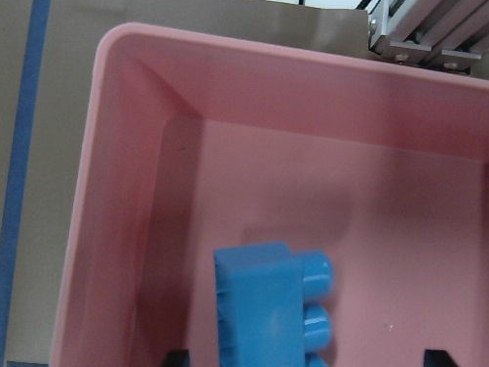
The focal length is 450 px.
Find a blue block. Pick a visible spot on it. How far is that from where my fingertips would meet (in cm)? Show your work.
Where the fingertips would meet: pixel (311, 362), depth ≈ 16.0 cm
Blue block: pixel (272, 324), depth ≈ 22.9 cm
Ahead = object depth - fingertip depth = 22.9 - 16.0 = 6.9 cm
Right of the fingertips ≈ -1.4 cm
Down from the fingertips ≈ 0.6 cm
Total distance = sqrt(ahead^2 + right^2 + down^2) = sqrt(6.9^2 + (-1.4)^2 + 0.6^2) = 7.1 cm
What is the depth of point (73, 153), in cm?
27.3
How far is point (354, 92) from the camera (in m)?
0.210
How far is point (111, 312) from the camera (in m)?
0.220
